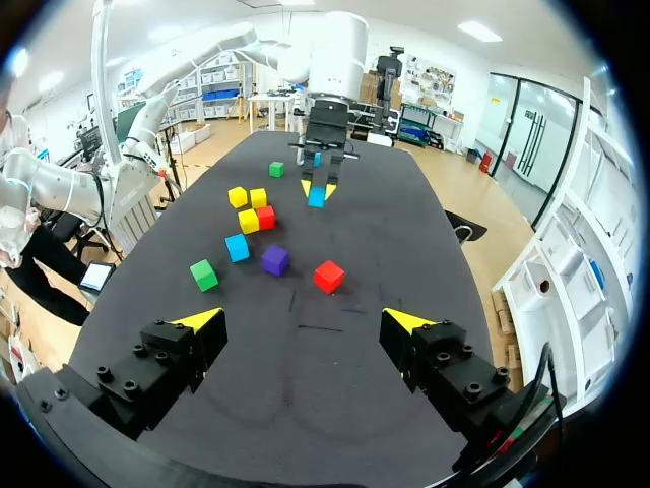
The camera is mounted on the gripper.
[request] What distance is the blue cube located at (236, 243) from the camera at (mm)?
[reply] Somewhere near 321 mm.
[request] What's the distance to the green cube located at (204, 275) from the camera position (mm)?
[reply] Approximately 270 mm.
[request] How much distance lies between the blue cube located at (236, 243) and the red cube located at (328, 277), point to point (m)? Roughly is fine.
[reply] Close to 0.15 m.
